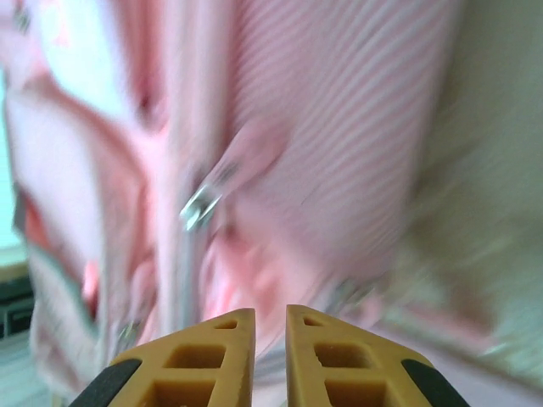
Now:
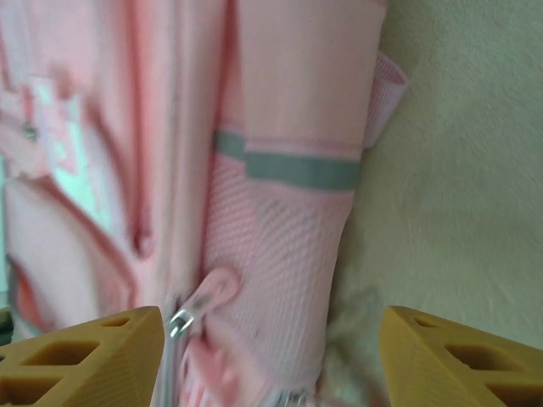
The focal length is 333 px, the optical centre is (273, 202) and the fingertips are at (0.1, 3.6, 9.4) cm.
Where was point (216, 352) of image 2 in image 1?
[249, 248]
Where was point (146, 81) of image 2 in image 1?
out of view
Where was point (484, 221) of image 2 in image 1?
out of view
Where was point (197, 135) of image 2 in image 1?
out of view
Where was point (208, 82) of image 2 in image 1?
out of view
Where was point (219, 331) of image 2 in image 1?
[254, 219]
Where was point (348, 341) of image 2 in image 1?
[432, 222]
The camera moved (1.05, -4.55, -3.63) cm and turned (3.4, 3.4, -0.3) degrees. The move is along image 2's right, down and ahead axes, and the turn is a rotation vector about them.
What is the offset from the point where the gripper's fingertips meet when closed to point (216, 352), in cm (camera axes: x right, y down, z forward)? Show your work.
Match in image 1: (249, 248)
Lens distortion: small
With the camera's turn undone = (249, 248) rotated by (-3.4, -3.4, 0.3) degrees = (228, 268)
Disparity in y = 268 - 352 = -84 px
Pixels from centre = 268 - 202 = 66 px
Depth = (focal length * move down - pixels from centre * move ahead) / disparity = (333 * (-4.55) - 66 * (-3.63)) / (-84) = (-1515.15 - (-239.58)) / (-84) = -1275.57 / (-84) = 15.2 cm
Right of the camera = (x - centre x) * depth / focal length = (216 - 273) * 15.2 / 333 = -2.6 cm
Down from the camera = (y - centre y) * depth / focal length = (352 - 202) * 15.2 / 333 = 6.8 cm
Offset = (right, down, depth) - fingertips = (-2.6, 6.8, 15.2) - (0.1, 3.6, 9.4) = (-2.7, 3.2, 5.8) cm
Between the fingers? no
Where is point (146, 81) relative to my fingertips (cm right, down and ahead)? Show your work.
Match in image 1: out of view, so can't triangulate
Estimated depth ≈ 13.2 cm
Right of the camera = (x - centre x) * depth / focal length = (146 - 273) * 13.2 / 333 = -5.0 cm
Down from the camera = (y - centre y) * depth / focal length = (81 - 202) * 13.2 / 333 = -4.8 cm
Offset = (right, down, depth) - fingertips = (-5.0, -4.8, 13.2) - (0.1, 3.6, 9.4) = (-5.1, -8.4, 3.8) cm
Between the fingers? no
